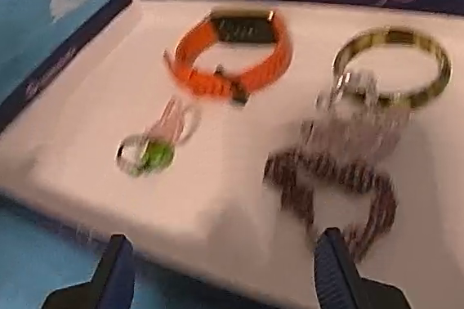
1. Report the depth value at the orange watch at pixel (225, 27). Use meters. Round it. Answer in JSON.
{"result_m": 0.30}
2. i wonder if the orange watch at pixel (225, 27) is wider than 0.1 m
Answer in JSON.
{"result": false}
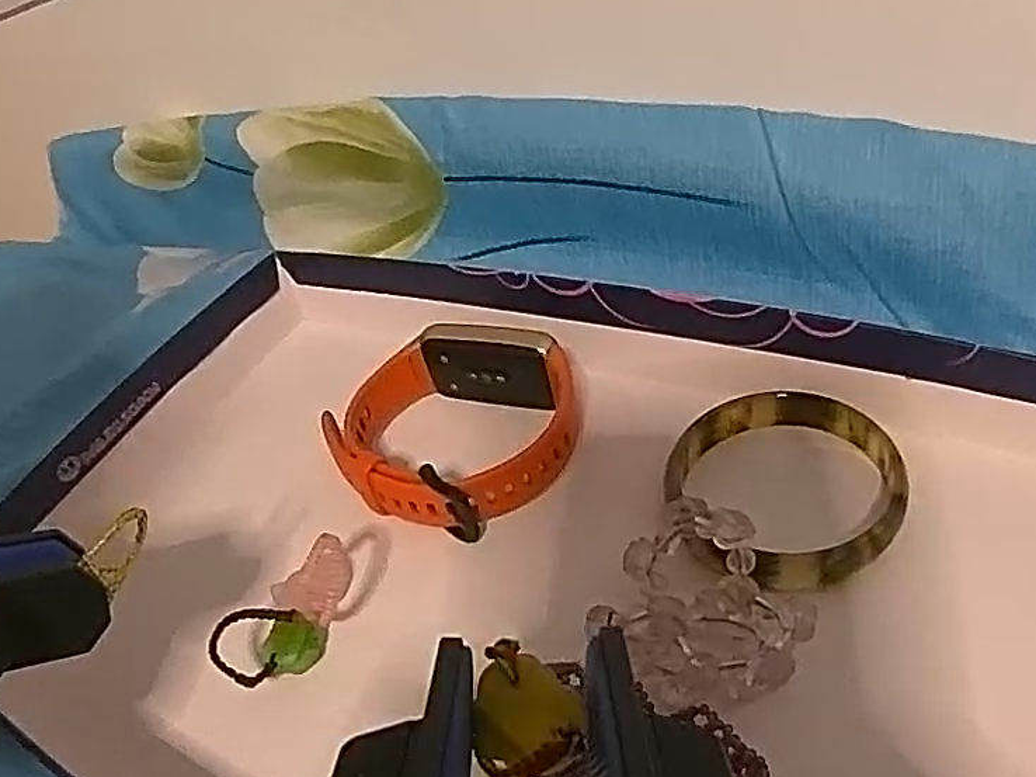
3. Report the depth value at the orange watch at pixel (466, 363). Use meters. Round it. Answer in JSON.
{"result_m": 0.25}
